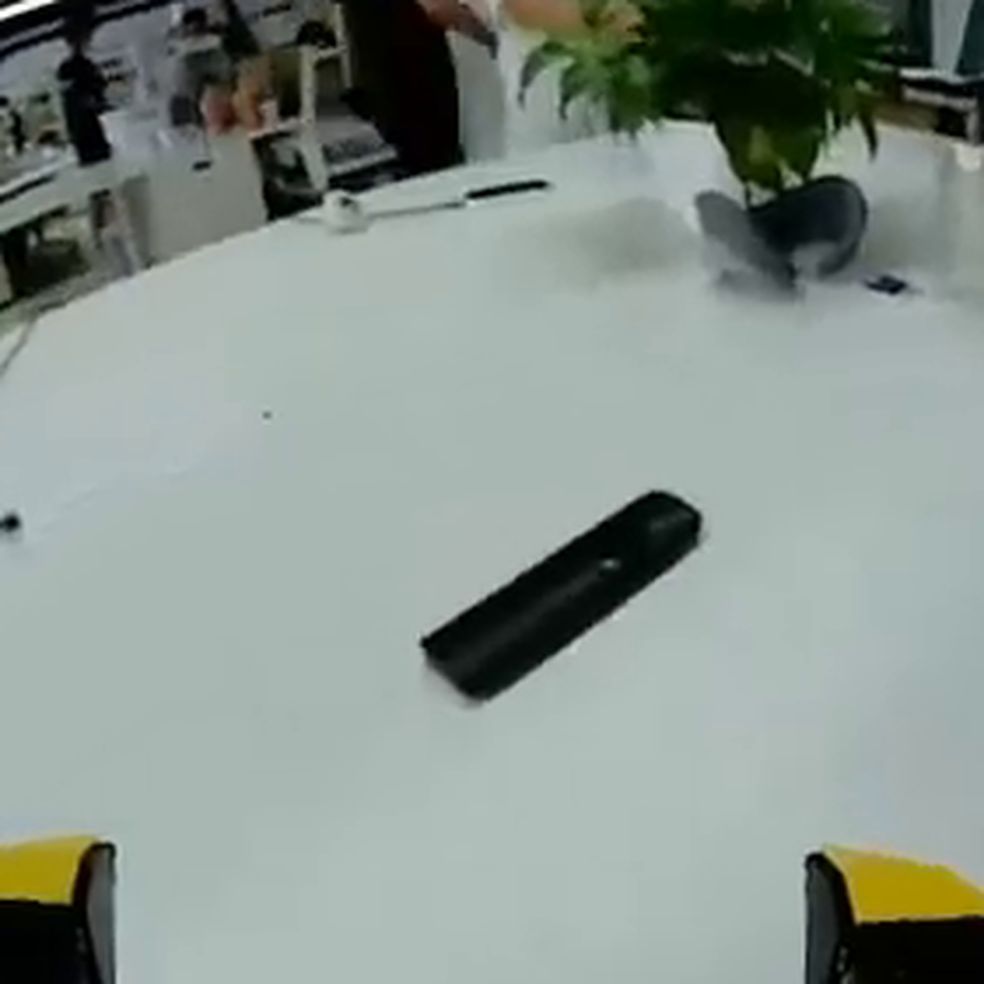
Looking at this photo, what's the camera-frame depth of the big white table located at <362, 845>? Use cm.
24.9 cm

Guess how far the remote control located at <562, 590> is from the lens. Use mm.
330 mm

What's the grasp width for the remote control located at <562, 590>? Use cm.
4.0 cm

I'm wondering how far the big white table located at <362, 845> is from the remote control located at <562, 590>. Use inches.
5.6 in

